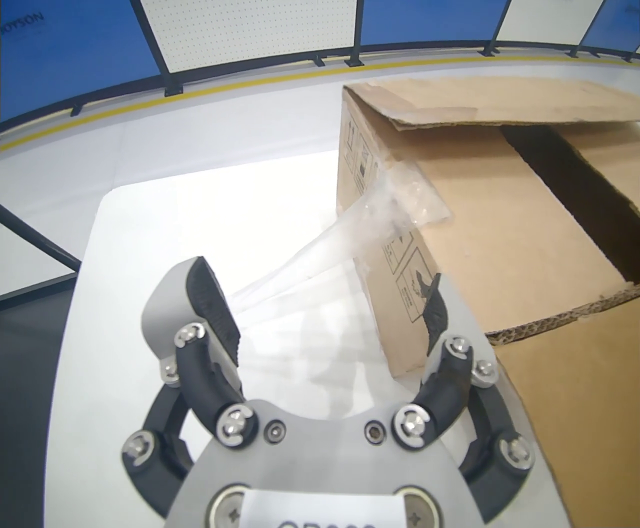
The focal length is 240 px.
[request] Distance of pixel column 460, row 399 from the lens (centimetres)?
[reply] 6.8 centimetres
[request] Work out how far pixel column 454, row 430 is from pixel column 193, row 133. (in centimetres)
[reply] 186.1 centimetres
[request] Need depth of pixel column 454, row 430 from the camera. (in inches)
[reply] 8.7 inches
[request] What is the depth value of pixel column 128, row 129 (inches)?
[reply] 59.7 inches
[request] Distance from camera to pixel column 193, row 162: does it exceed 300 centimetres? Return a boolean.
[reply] false
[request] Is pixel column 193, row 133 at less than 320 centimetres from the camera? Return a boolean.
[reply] true
